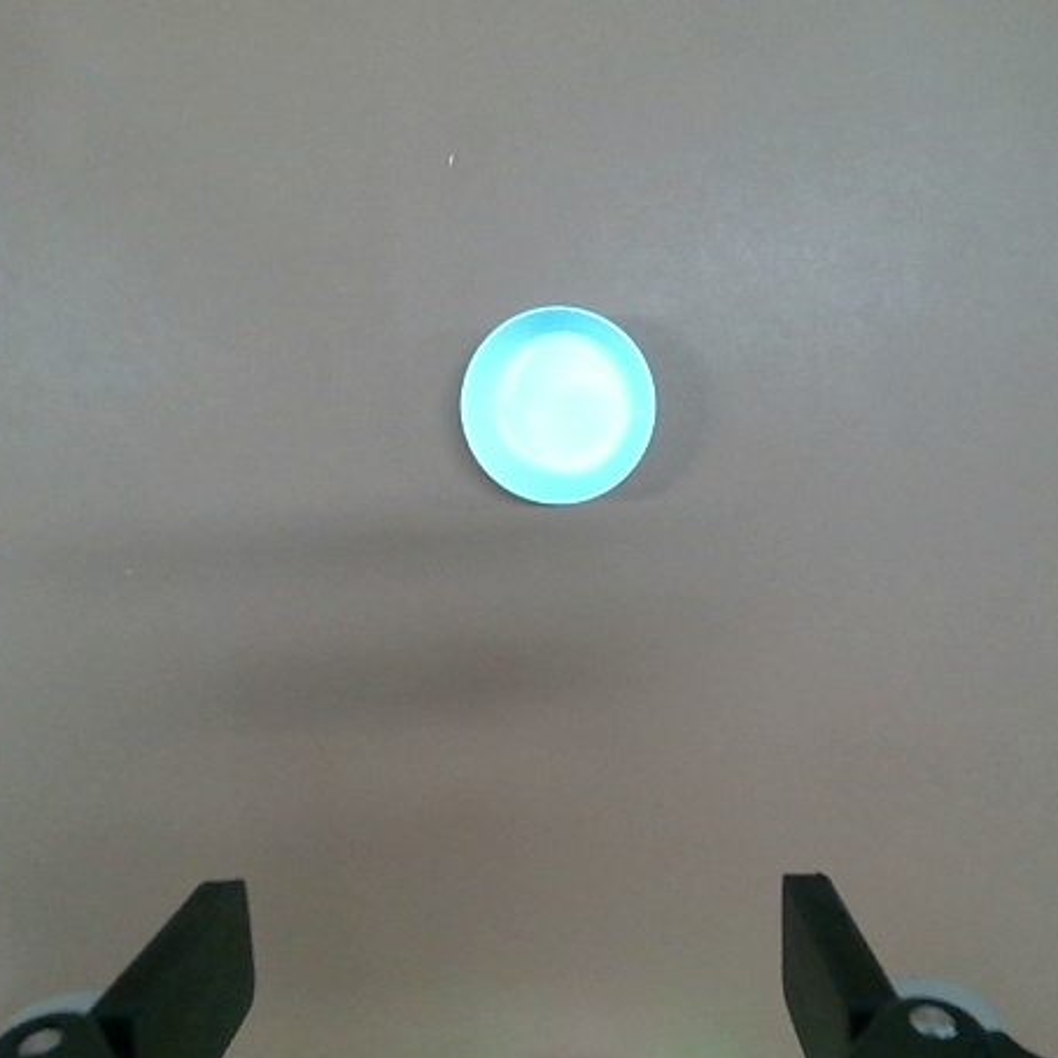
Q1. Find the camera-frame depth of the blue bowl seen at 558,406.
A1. The camera is 58.6cm from the blue bowl seen at 558,406.

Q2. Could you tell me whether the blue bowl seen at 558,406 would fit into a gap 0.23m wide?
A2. Yes

